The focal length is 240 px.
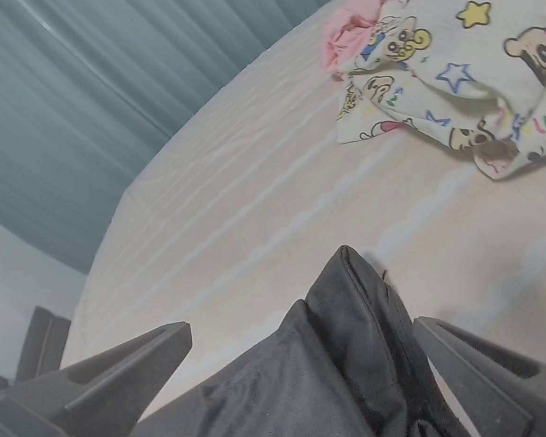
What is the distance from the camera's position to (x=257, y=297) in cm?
21.8

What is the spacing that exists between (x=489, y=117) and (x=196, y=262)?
1.107 feet

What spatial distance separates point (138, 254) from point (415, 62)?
593 mm

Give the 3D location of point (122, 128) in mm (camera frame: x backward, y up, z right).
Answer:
(-1354, 546, -959)

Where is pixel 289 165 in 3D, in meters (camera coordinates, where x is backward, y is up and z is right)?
(-0.297, 0.065, 0.020)

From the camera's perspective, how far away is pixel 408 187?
0.172 meters

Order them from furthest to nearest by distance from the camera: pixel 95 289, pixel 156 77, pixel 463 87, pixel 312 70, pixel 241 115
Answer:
pixel 156 77, pixel 95 289, pixel 241 115, pixel 312 70, pixel 463 87

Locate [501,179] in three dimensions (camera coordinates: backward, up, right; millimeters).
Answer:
(-122, 24, 153)

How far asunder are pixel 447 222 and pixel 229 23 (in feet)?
4.875

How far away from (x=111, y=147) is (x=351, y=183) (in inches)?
67.13

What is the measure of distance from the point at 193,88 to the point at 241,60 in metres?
0.327

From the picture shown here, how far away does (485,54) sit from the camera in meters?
0.090

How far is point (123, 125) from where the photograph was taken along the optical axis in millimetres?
1344

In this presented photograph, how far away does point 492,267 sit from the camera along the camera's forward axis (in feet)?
0.349

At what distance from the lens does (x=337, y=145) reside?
256 millimetres

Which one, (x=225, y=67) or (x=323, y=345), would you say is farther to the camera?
(x=225, y=67)

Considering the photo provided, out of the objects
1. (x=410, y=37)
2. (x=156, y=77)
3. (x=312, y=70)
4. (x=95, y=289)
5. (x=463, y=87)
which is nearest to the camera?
(x=463, y=87)

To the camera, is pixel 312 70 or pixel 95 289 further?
pixel 95 289

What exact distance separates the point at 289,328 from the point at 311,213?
4.29 inches

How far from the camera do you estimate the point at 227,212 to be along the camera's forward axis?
0.338m

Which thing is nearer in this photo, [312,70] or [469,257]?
[469,257]

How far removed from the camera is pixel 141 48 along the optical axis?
1.086 m

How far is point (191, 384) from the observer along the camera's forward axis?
8.42 inches
